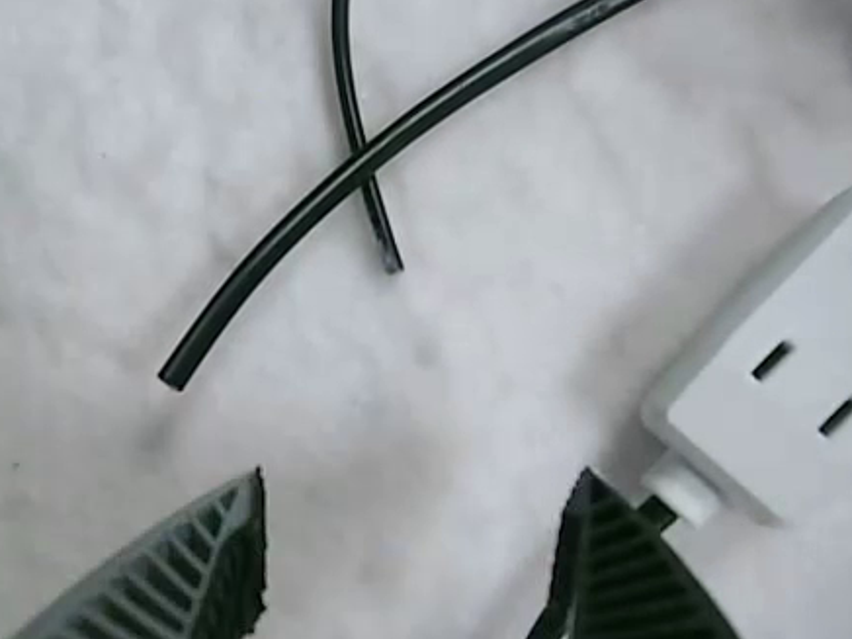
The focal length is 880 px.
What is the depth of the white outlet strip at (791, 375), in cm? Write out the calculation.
Physical span ~ 4.5 cm
Endpoints: (791, 239), (791, 518)
Span in pixels = 518 - 239 = 279 px
Depth = focal length * physical span / span in pixels = 880 * 4.5 / 279 = 14.2 cm
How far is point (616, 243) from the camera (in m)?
0.153
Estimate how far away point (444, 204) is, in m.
0.160
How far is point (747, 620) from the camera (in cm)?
14.3
